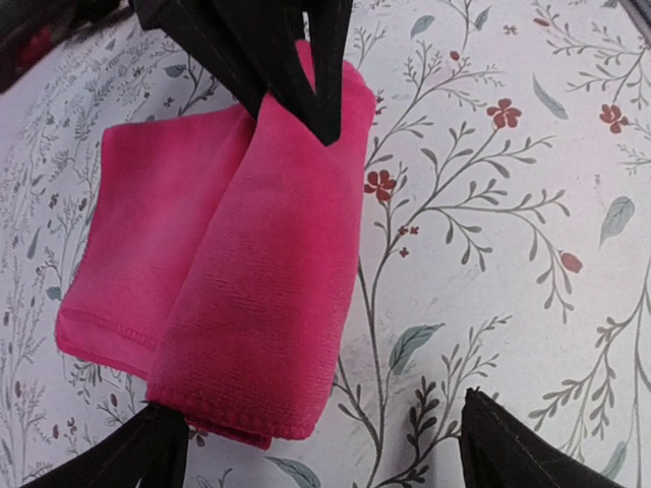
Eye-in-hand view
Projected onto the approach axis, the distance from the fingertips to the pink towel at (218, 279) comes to 2.1 cm.
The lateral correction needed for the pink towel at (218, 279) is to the left.
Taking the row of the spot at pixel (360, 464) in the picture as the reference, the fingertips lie above it.
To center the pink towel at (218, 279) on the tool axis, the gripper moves 3.1 cm left and 3.4 cm up.
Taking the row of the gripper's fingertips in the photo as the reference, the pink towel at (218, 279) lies above it.
